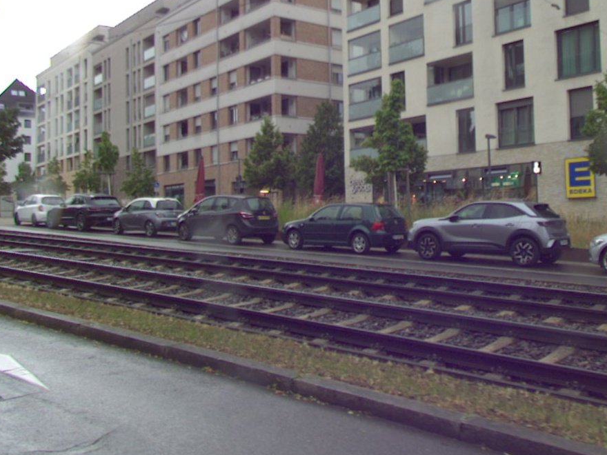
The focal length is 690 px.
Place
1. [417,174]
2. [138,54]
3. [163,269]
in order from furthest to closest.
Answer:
[138,54]
[417,174]
[163,269]

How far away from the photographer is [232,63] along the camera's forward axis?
184ft

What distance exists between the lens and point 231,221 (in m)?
22.5

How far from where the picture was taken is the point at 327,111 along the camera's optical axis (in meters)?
49.9

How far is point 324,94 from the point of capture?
53.8m

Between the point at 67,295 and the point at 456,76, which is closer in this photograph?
the point at 67,295

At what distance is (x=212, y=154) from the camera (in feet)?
195

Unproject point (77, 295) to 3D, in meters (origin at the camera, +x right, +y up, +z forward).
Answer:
(-3.38, -0.98, 10.53)

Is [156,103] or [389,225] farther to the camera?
[156,103]

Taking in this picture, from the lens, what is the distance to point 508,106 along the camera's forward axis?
34.3 meters

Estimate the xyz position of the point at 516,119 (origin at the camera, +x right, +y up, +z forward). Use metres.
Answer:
(10.76, 5.27, 34.03)

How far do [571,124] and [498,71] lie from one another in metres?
4.92

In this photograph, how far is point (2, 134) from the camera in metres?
51.1

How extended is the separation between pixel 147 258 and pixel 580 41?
76.5 feet

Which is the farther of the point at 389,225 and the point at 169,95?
the point at 169,95

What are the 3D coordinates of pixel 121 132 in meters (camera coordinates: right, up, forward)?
(-19.93, 10.19, 75.64)

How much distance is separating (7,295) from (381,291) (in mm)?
5315

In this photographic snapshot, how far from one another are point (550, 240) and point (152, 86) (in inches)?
2337

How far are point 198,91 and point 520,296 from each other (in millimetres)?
53918

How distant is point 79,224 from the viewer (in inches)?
1169

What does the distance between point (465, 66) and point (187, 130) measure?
33789 millimetres

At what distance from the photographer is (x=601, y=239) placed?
14866 mm

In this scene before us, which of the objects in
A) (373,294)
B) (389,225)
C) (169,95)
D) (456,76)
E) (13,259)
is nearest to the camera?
(373,294)
